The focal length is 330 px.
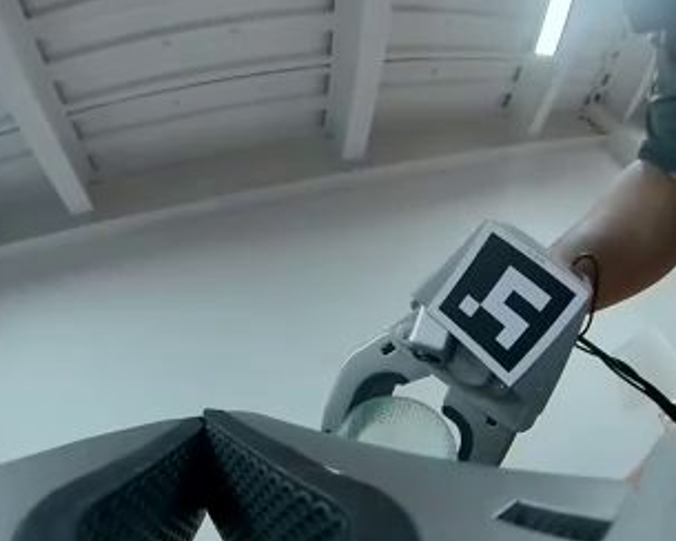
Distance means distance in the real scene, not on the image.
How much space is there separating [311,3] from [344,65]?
336 millimetres

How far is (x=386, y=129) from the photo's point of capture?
7.037 feet

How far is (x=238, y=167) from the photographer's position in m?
1.764

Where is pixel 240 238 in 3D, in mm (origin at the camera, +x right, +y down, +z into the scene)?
(-482, -161, 1635)

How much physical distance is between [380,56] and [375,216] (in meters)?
0.804

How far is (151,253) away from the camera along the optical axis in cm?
149.0

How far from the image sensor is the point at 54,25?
83.0 centimetres

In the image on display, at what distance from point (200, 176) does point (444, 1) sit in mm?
1675

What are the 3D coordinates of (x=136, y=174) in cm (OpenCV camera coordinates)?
(-112.9, -56.1, 162.3)

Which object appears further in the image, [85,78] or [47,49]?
[85,78]

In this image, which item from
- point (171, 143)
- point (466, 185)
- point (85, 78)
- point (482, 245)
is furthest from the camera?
point (466, 185)

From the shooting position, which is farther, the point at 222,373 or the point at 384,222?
the point at 384,222

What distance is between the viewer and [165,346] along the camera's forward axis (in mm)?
1268

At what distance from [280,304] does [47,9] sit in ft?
5.460

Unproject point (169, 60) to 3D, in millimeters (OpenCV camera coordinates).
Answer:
(-711, -980, 1226)

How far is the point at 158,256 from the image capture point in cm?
148.9

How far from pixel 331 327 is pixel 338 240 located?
0.468 m

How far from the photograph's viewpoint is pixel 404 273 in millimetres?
1695

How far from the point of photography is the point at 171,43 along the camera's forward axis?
1.170 meters

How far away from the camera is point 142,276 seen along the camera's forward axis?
1415 mm

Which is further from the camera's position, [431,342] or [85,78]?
[85,78]

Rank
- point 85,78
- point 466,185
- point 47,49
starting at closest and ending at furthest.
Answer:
point 47,49
point 85,78
point 466,185

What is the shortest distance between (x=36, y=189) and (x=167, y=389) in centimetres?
144.1
